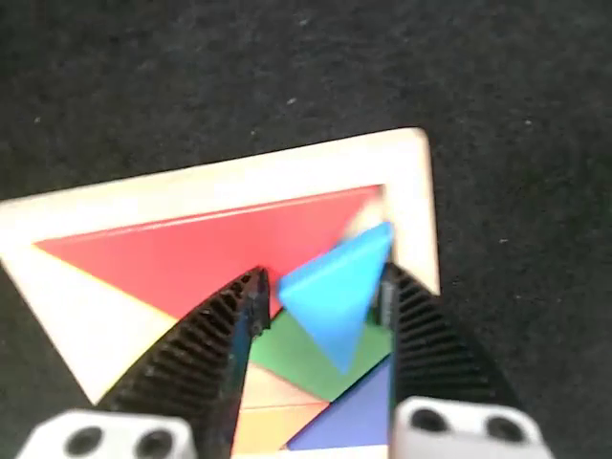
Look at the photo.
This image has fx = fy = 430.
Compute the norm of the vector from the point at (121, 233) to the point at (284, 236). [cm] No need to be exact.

5 centimetres

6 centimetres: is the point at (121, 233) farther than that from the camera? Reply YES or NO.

YES

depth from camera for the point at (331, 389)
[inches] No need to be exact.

6 inches

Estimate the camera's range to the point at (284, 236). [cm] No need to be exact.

13 centimetres

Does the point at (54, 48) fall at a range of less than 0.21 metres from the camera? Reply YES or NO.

YES

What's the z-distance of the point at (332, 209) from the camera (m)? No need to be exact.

0.12 metres

